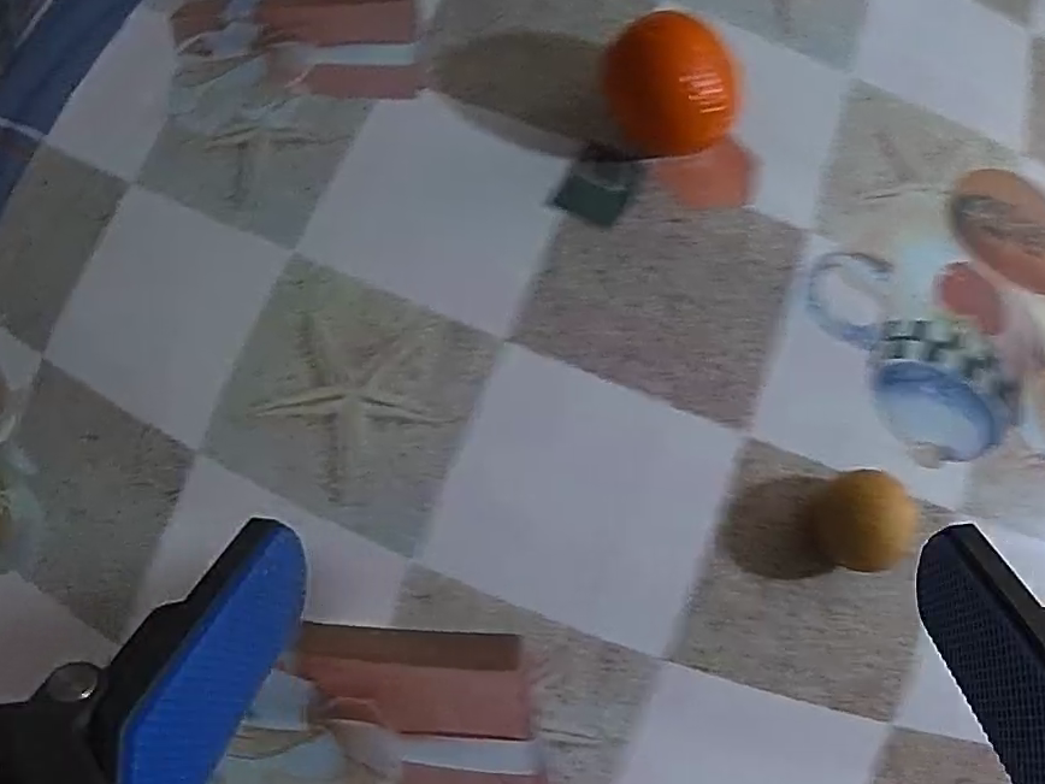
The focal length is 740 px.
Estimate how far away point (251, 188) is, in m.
0.199
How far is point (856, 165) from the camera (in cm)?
21.4
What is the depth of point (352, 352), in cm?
18.6
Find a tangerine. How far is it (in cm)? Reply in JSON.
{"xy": [668, 77], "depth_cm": 18.0}
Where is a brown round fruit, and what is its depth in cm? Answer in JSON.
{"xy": [863, 512], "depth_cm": 16.2}
